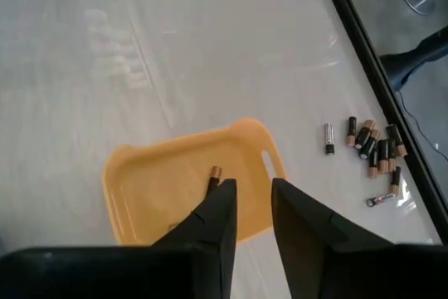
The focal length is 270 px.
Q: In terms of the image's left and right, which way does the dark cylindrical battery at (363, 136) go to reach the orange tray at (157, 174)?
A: left
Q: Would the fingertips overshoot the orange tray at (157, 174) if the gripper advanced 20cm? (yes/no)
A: yes
